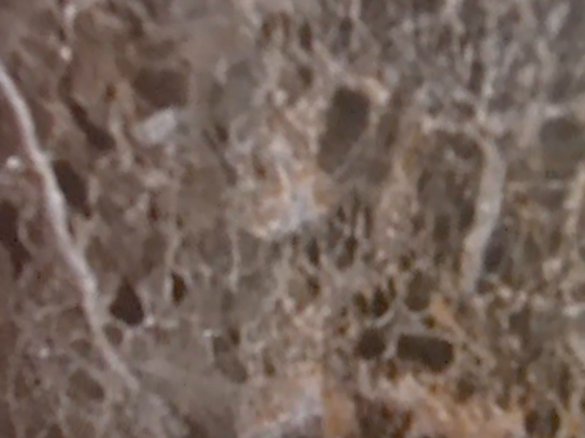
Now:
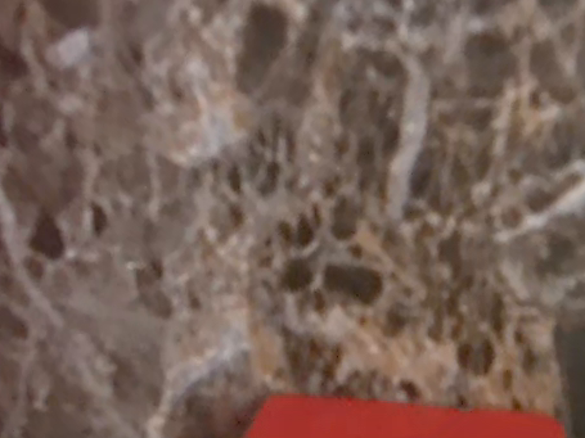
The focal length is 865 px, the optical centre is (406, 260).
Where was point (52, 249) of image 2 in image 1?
[131, 317]
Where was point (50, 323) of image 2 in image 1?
[127, 386]
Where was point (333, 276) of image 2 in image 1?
[406, 346]
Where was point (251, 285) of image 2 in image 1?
[325, 353]
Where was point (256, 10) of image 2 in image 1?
[340, 94]
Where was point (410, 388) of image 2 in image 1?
out of view
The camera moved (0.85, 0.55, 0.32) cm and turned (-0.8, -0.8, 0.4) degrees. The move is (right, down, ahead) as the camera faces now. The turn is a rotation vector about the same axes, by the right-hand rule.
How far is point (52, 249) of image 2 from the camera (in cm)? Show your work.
In image 1: (131, 317)
Lens distortion: small
Without the rotation = (131, 317) rotated by (0.8, 0.8, -0.4) degrees = (145, 307)
Disparity in x = 145 − 52 = 93 px
Pixels from centre = 145 − 406 = -261 px
Depth = (focal length × move right − pixels from centre × move ahead) ÷ disparity = (865 × 0.85 − (-261) × 0.32) ÷ 93 = (735.25 − (-83.52)) ÷ 93 = 818.77 ÷ 93 = 8.8 cm
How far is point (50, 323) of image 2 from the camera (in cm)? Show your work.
In image 1: (127, 386)
Lens distortion: small, but non-square pixels can throw off triangulation
Estimated depth ≈ 9.0 cm
